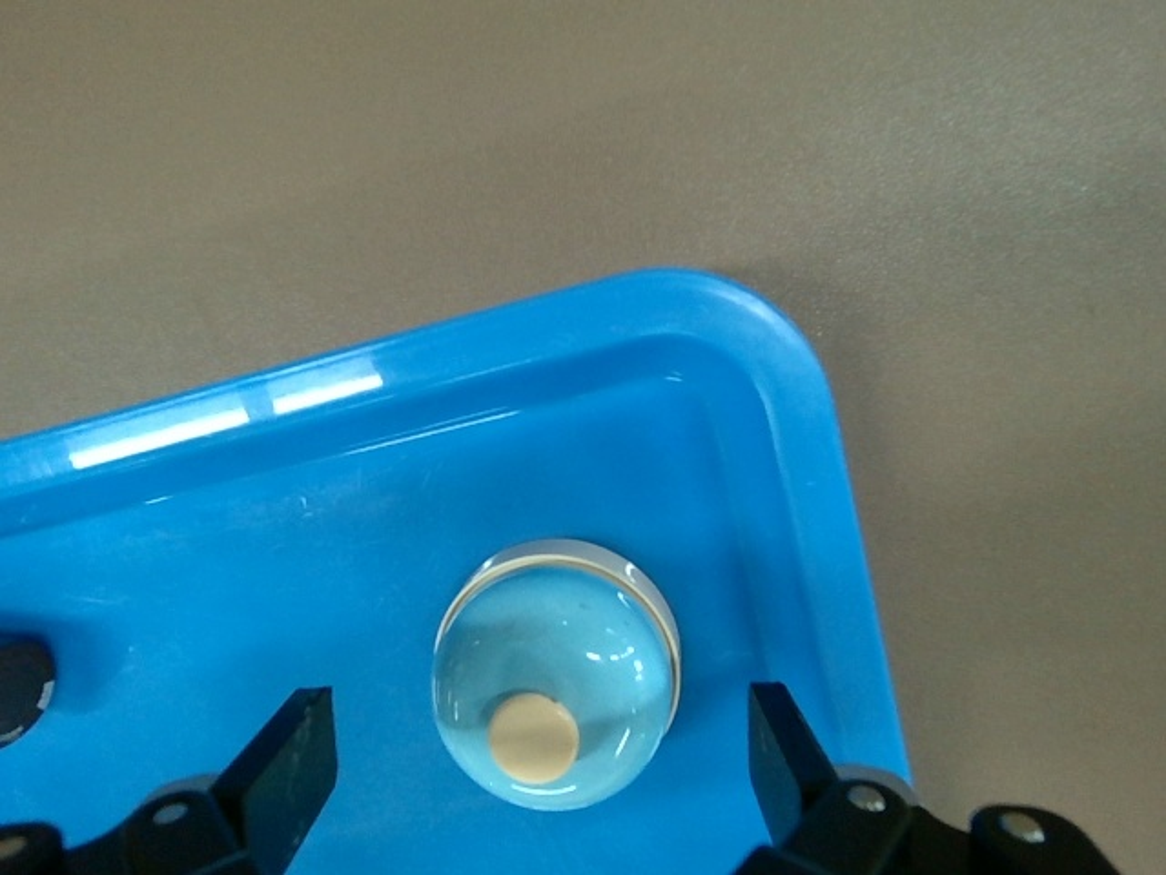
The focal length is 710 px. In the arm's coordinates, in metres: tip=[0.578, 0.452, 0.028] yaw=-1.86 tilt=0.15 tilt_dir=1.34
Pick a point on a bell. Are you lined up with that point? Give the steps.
Bell: at (556, 673)
Where the gripper would land: (541, 697)
Error right in the image: about 0.005 m
Error up in the image: about 0.010 m
Image right, in the arm's axes = (cos(yaw), sin(yaw)) = (cos(-1.86), sin(-1.86)) = (-0.285, -0.958)
Image up, in the arm's axes = (-sin(yaw), cos(yaw)) = (0.958, -0.285)
Move = error right * image right + error up * image up = 0.005 * (-0.285, -0.958) + 0.010 * (0.958, -0.285) = (0.008, -0.008) m
New position = tip + move = (0.578, 0.452) + (0.008, -0.008) = (0.586, 0.444) m
Distance to move = sqrt(0.008^2 + (-0.008)^2) = 0.011 m
Lined up (within 0.02 m)? 0.011 < 0.02, so yes
